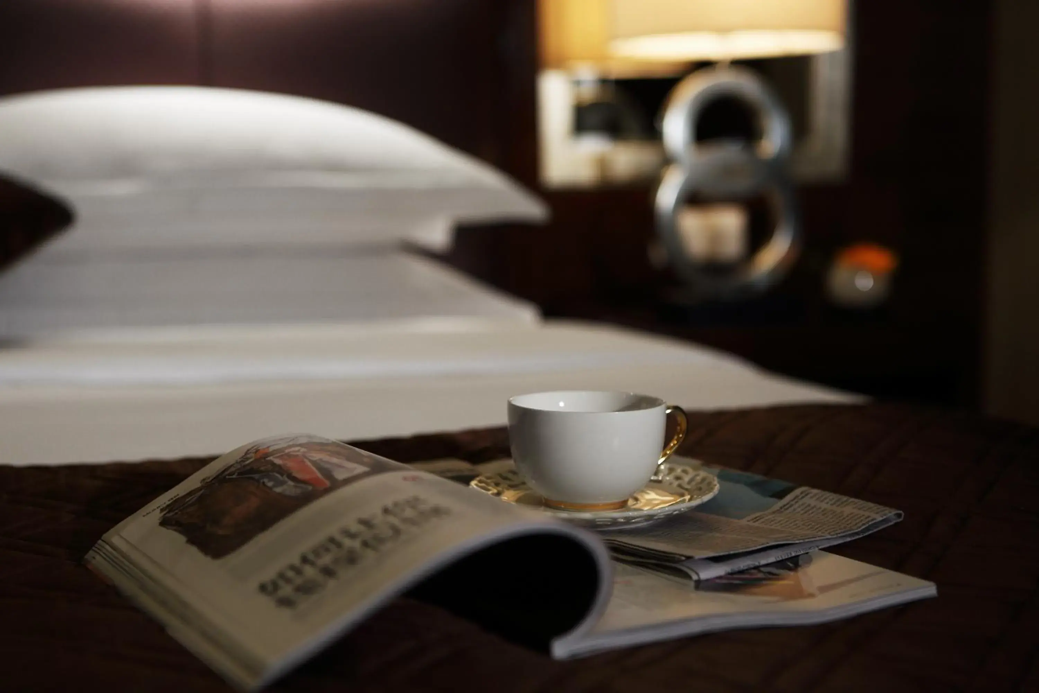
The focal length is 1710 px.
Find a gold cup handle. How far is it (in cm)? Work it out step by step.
Position in the image: (675, 437)
Edges: (659, 478), (681, 407)
Apparent size = sqrt((681 - 659)**2 + (478 - 407)**2) = 74 px
True size ~ 4.8 cm
Distance = focal length * true size / apparent size = 1710 * 4.8 / 74 = 110.9 cm
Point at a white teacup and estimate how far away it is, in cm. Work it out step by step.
Position in the image: (590, 444)
Edges: (511, 446), (682, 439)
Apparent size = sqrt((682 - 511)**2 + (446 - 439)**2) = 171 px
True size ~ 10.4 cm
Distance = focal length * true size / apparent size = 1710 * 10.4 / 171 = 104.0 cm
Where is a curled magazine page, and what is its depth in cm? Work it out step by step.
Position in the image: (744, 602)
Edges: (560, 642), (931, 583)
Apparent size = sqrt((931 - 560)**2 + (642 - 583)**2) = 376 px
True size ~ 19.9 cm
Distance = focal length * true size / apparent size = 1710 * 19.9 / 376 = 90.5 cm
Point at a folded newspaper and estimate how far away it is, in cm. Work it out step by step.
Position in the image: (725, 523)
Edges: (418, 464), (900, 518)
Apparent size = sqrt((900 - 418)**2 + (518 - 464)**2) = 485 px
True size ~ 28.2 cm
Distance = focal length * true size / apparent size = 1710 * 28.2 / 485 = 99.4 cm
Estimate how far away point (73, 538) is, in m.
1.03
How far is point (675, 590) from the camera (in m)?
0.92
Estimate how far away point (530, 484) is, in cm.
106.4
